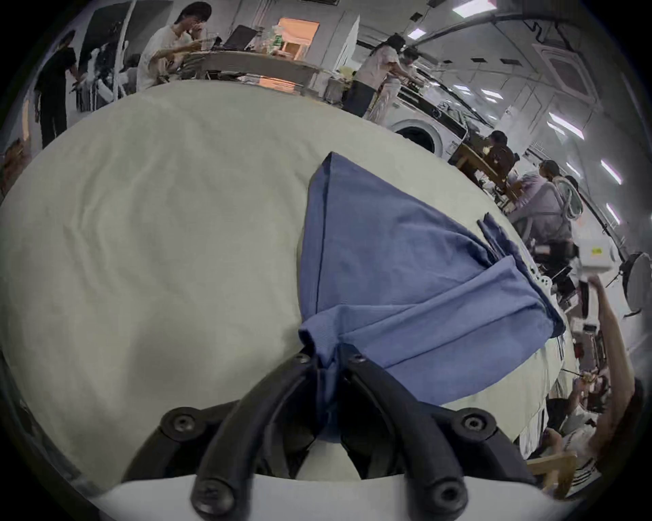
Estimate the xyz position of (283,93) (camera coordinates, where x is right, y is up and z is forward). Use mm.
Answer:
(-174, 687, 585)

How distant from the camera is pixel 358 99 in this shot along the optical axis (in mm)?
1660

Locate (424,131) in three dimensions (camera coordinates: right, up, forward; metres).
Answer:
(0.663, 0.882, 1.007)

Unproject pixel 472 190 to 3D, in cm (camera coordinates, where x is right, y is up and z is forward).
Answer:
(66.9, 32.7, 68.5)

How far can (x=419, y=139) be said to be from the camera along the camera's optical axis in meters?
1.081

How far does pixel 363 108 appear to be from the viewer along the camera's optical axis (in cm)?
174.3

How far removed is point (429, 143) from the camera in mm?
1081

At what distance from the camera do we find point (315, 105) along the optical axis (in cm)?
55.3

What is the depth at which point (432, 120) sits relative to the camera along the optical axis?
36.32 inches

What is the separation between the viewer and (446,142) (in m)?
1.023

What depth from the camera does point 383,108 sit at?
989 millimetres

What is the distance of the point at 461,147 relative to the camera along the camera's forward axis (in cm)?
103.6
